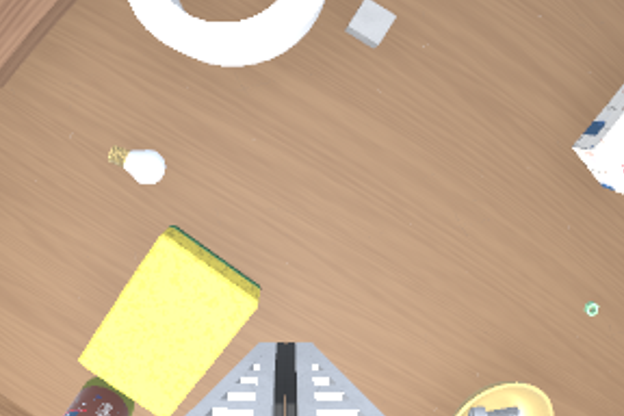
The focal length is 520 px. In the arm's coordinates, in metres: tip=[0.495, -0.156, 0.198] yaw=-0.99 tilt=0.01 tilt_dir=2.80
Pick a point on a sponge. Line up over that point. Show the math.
Sponge: at (170, 321)
Going straight down, the gripper lands at: (290, 206)
Gap right in the image ≈ -0.076 m
Gap up in the image ≈ -0.068 m
Image right, in the arm's axes = (cos(yaw), sin(yaw)) = (cos(-0.99), sin(-0.99)) = (0.549, -0.836)
Image up, in the arm's axes = (-sin(yaw), cos(yaw)) = (0.836, 0.549)
Move = gap right × image right + gap up × image up = -0.076 × (0.549, -0.836) + (-0.068) × (0.836, 0.549) = (-0.099, 0.026) m
Goal = tip + move = (0.495, -0.156) + (-0.099, 0.026) = (0.396, -0.130) m
Length of the move = √((-0.099)² + 0.026²) = 0.102 m
Lined up to begin with (within 0.02 m)? 0.102 ≥ 0.02, so no
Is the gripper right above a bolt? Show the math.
Bolt: at (492, 414)
Going straight down, the gripper lands at: (290, 206)
Gap right in the image ≈ 0.151 m
Gap up in the image ≈ -0.148 m
Image right, in the arm's axes = (cos(yaw), sin(yaw)) = (cos(-0.99), sin(-0.99)) = (0.549, -0.836)
Image up, in the arm's axes = (-sin(yaw), cos(yaw)) = (0.836, 0.549)
Move = gap right × image right + gap up × image up = 0.151 × (0.549, -0.836) + (-0.148) × (0.836, 0.549) = (-0.041, -0.207) m
Goal = tip + move = (0.495, -0.156) + (-0.041, -0.207) = (0.454, -0.363) m
Length of the move = √((-0.041)² + (-0.207)²) = 0.211 m
Lined up (within 0.02 m)? 0.211 ≥ 0.02, so no
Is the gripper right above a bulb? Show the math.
Bulb: at (139, 163)
Going straight down, the gripper lands at: (290, 206)
Gap right in the image ≈ -0.091 m
Gap up in the image ≈ 0.031 m
Image right, in the arm's axes = (cos(yaw), sin(yaw)) = (cos(-0.99), sin(-0.99)) = (0.549, -0.836)
Image up, in the arm's axes = (-sin(yaw), cos(yaw)) = (0.836, 0.549)
Move = gap right × image right + gap up × image up = -0.091 × (0.549, -0.836) + 0.031 × (0.836, 0.549) = (-0.024, 0.093) m
Goal = tip + move = (0.495, -0.156) + (-0.024, 0.093) = (0.471, -0.063) m
Length of the move = √((-0.024)² + 0.093²) = 0.096 m
Lined up (within 0.02 m)? 0.096 ≥ 0.02, so no
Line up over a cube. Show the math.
Cube: at (371, 22)
Going straight down, the gripper lands at: (290, 206)
Gap right in the image ≈ 0.046 m
Gap up in the image ≈ 0.114 m
Image right, in the arm's axes = (cos(yaw), sin(yaw)) = (cos(-0.99), sin(-0.99)) = (0.549, -0.836)
Image up, in the arm's axes = (-sin(yaw), cos(yaw)) = (0.836, 0.549)
Move = gap right × image right + gap up × image up = 0.046 × (0.549, -0.836) + 0.114 × (0.836, 0.549) = (0.121, 0.024) m
Goal = tip + move = (0.495, -0.156) + (0.121, 0.024) = (0.616, -0.132) m
Length of the move = √(0.121² + 0.024²) = 0.123 m
Lined up to begin with (within 0.02 m)? 0.123 ≥ 0.02, so no
